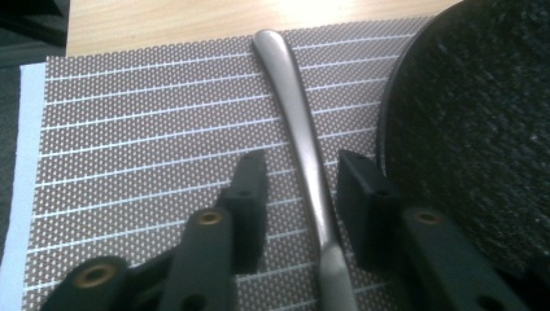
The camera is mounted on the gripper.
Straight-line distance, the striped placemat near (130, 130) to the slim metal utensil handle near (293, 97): 2.9 inches.
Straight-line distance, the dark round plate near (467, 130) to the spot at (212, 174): 4.1 inches.
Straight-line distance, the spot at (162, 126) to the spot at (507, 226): 5.5 inches.
